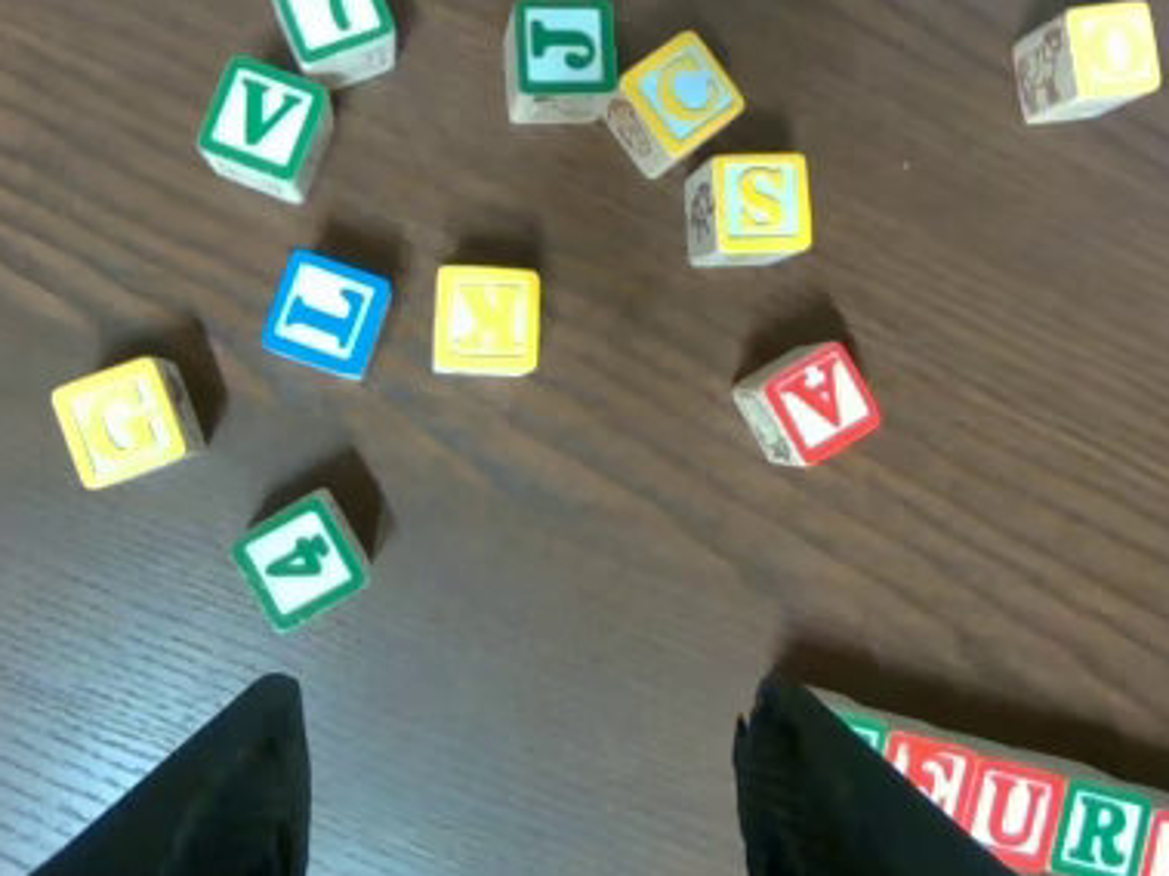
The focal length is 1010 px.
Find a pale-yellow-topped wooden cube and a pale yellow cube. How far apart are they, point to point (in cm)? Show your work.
Pale-yellow-topped wooden cube: pixel (128, 424), depth ≈ 28.1 cm
Pale yellow cube: pixel (485, 297), depth ≈ 29.4 cm
Difference across the image ≈ 10.7 cm
Depth difference = 29.4 − 28.1 = 1.3 cm
Straight-line distance = √(difference across the image² + depth difference²) = √(10.7² + 1.3²) = 10.8 cm
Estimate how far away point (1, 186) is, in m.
0.31
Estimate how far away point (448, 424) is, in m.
0.32
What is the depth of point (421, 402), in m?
0.32
